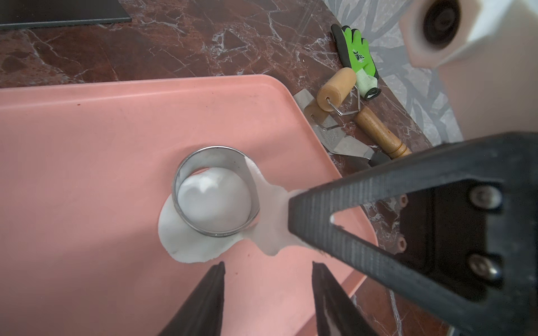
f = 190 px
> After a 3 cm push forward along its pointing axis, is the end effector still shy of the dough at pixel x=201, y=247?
Yes.
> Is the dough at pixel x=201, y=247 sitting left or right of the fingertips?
Left.
